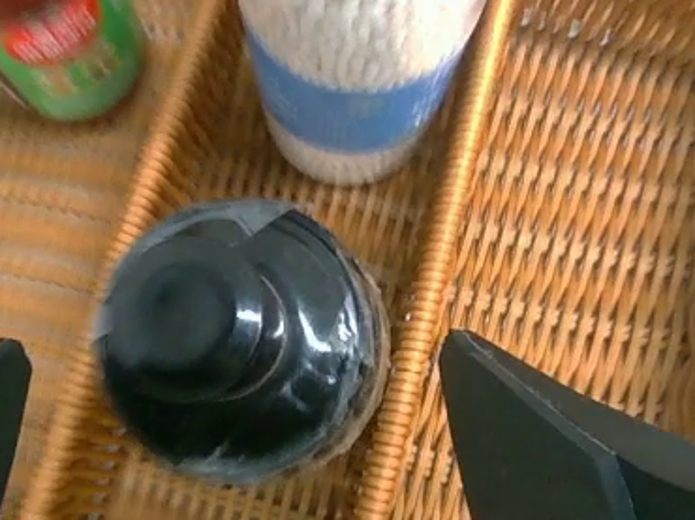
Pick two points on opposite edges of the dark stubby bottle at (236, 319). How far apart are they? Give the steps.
Physical size: about 5.4 cm
Edges: (204, 205), (280, 472)
Size in pixels = sqrt((280 - 204)^2 + (472 - 205)^2) = 278 px
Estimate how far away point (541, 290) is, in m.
0.24
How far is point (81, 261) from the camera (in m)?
0.26
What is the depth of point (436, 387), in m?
0.24
